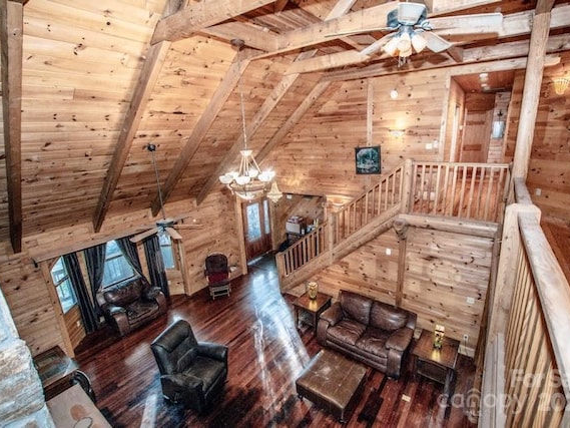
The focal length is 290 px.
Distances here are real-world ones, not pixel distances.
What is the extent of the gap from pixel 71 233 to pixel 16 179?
2.25 metres

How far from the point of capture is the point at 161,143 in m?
4.95

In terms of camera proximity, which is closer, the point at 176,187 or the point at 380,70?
the point at 380,70

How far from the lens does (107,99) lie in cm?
367

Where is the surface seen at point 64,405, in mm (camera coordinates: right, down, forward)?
(-2018, 1757, 2705)

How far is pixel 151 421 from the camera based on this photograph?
441 centimetres

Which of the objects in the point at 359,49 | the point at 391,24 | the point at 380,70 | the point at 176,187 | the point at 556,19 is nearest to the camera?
the point at 391,24

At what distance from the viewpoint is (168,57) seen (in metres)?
3.57

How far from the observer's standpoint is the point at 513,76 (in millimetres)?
6235

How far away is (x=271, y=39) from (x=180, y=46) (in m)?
1.13

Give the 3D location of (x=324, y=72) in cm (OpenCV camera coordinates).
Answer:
(83, -297, 603)

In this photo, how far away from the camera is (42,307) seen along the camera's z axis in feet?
18.5

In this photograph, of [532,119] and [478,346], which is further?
[478,346]

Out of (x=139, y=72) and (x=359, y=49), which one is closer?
(x=139, y=72)

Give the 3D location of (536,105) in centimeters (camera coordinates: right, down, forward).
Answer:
(299, -128, 333)

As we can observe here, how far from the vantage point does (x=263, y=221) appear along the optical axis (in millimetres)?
10458

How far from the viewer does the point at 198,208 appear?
308 inches

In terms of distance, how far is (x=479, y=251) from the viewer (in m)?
4.84

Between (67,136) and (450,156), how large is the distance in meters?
7.32

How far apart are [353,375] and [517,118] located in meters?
5.94

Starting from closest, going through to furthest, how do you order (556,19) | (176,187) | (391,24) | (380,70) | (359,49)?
1. (391,24)
2. (556,19)
3. (359,49)
4. (380,70)
5. (176,187)

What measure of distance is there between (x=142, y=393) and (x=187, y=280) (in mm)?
3129

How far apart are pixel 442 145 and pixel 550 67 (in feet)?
6.39
